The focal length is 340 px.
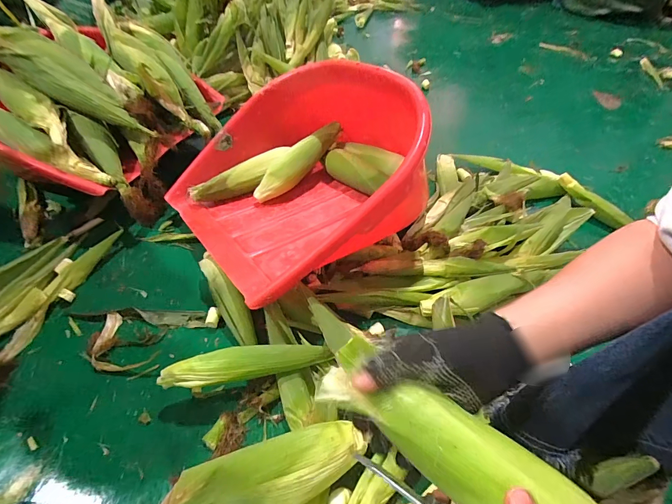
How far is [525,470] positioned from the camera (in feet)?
0.737

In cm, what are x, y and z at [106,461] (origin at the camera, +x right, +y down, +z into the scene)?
(-30.4, 27.7, 44.5)

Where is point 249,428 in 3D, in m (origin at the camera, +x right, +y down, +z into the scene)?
(-0.122, 0.248, 0.476)

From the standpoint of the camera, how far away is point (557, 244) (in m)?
0.638

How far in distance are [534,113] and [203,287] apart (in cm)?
105.2

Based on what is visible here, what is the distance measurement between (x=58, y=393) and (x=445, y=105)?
121.8cm

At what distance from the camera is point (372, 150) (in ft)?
2.584

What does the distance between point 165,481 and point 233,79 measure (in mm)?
1041

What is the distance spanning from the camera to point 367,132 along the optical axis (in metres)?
0.786

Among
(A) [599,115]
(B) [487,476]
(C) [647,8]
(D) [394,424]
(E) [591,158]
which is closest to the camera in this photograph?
(B) [487,476]

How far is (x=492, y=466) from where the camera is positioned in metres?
0.224

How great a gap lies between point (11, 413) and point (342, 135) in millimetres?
796

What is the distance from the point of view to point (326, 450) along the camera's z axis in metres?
0.398

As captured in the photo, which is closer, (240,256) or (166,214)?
(240,256)

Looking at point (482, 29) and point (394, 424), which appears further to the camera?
point (482, 29)

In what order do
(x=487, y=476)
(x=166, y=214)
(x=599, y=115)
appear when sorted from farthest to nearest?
(x=599, y=115) > (x=166, y=214) > (x=487, y=476)

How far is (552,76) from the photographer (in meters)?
1.163

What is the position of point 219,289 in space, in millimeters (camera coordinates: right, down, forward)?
(-195, 63, 567)

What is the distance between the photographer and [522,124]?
3.297ft

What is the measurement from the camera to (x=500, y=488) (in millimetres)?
218

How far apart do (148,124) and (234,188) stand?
227 millimetres

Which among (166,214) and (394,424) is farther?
(166,214)

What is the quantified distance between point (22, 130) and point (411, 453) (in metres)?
0.858
